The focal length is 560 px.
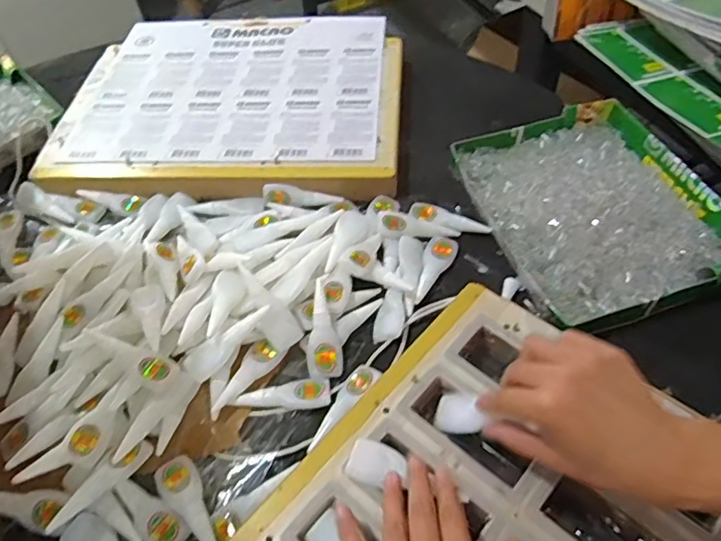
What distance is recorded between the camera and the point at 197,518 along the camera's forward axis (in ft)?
1.354

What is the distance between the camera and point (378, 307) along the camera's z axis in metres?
0.527

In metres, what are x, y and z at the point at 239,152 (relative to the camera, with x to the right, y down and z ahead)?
(-0.137, -0.134, 0.633)

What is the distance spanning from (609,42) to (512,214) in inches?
11.24

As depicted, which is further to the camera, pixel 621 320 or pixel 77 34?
pixel 77 34

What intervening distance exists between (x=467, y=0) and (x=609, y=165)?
6.267 feet

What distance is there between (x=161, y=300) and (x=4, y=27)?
7.227 feet

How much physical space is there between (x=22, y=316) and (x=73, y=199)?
0.159 metres

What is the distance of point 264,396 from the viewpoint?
47.7 centimetres

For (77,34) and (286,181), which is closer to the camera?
(286,181)

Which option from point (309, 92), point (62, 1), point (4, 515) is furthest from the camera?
point (62, 1)

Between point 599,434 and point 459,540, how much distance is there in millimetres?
104

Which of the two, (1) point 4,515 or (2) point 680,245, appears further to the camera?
(2) point 680,245

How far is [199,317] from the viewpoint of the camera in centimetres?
50.1

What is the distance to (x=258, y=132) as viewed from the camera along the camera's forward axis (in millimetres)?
653

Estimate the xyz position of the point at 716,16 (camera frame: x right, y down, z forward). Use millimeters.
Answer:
(358, -255, 567)

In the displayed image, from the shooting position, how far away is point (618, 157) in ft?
2.065

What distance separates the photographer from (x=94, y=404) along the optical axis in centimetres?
46.5

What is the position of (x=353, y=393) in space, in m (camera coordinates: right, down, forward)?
(-0.006, 0.102, 0.465)

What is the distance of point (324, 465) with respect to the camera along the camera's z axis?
1.357ft

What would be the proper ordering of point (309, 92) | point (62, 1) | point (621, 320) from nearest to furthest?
1. point (621, 320)
2. point (309, 92)
3. point (62, 1)

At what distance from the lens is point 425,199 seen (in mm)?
617

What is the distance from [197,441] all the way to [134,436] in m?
0.049
